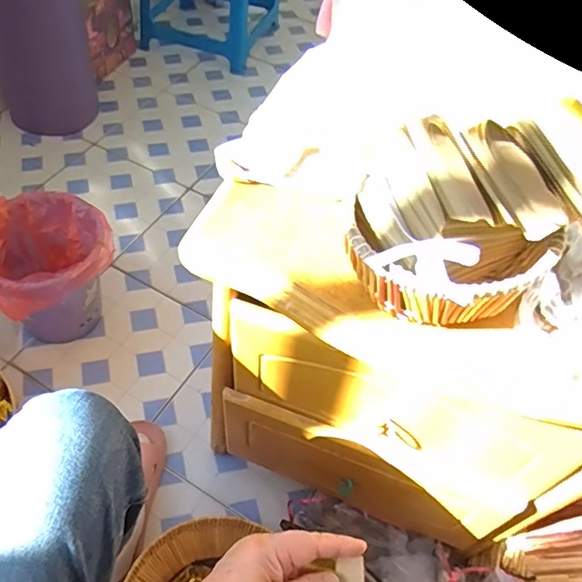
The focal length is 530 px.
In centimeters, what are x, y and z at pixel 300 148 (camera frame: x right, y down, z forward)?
(0.4, -14.2, 56.8)

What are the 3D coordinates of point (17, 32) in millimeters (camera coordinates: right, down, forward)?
(-714, -663, 1358)

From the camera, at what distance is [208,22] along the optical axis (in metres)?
1.92

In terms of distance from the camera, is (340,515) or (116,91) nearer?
(340,515)

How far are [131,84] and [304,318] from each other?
55.03 inches

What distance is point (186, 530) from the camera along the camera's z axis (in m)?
0.72

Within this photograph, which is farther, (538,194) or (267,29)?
(267,29)

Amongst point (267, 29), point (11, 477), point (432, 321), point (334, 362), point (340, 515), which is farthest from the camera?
point (267, 29)

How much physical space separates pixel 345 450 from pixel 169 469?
35.4cm

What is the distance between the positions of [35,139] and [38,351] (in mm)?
689

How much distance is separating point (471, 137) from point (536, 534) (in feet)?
1.81

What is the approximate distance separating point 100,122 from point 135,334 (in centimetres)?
73.1

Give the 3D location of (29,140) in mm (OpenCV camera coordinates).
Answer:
(-703, -396, 1373)

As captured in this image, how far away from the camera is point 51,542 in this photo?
34.5cm

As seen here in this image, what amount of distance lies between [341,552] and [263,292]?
0.24m

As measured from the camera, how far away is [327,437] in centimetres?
65.9

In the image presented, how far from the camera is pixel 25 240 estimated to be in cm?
96.7

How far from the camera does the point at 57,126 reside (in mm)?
1553

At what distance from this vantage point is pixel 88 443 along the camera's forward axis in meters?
0.38

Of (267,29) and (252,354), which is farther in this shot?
(267,29)

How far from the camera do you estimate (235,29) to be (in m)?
1.65

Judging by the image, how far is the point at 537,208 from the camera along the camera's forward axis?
415 mm

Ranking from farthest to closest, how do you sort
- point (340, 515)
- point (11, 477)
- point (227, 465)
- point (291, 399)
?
point (227, 465) → point (340, 515) → point (291, 399) → point (11, 477)
